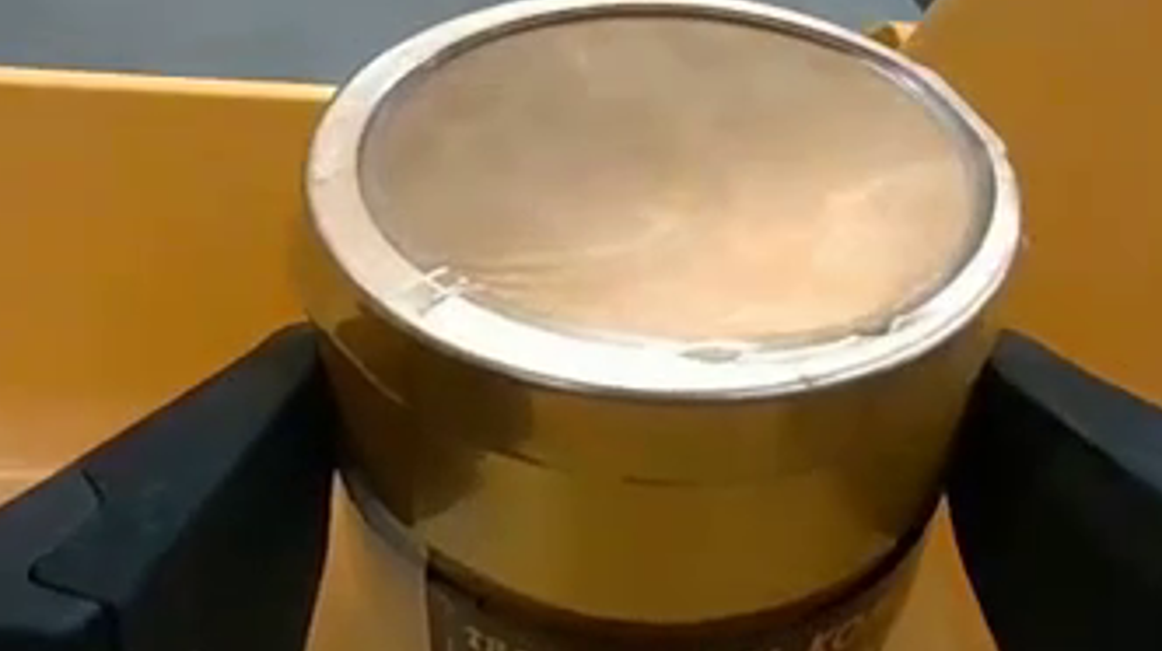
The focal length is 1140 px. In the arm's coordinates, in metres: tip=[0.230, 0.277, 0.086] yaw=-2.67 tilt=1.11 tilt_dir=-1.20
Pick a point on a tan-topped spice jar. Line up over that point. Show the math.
Tan-topped spice jar: pixel (645, 369)
Going straight down, the gripper lands at: (644, 382)
Offset right in the image ≈ -0.008 m
Offset up in the image ≈ -0.017 m
Image right, in the arm's axes = (cos(yaw), sin(yaw)) = (cos(-2.67), sin(-2.67)) = (-0.891, -0.454)
Image up, in the arm's axes = (-sin(yaw), cos(yaw)) = (0.454, -0.891)
Move = offset right · image right + offset up · image up = -0.008 · (-0.891, -0.454) + (-0.017) · (0.454, -0.891) = (-0.001, 0.019) m
Target = tip + move = (0.230, 0.277) + (-0.001, 0.019) = (0.229, 0.296) m
Distance to move = √((-0.001)² + 0.019²) = 0.019 m
Lined up already (within 0.02 m)? 0.019 < 0.02, so yes
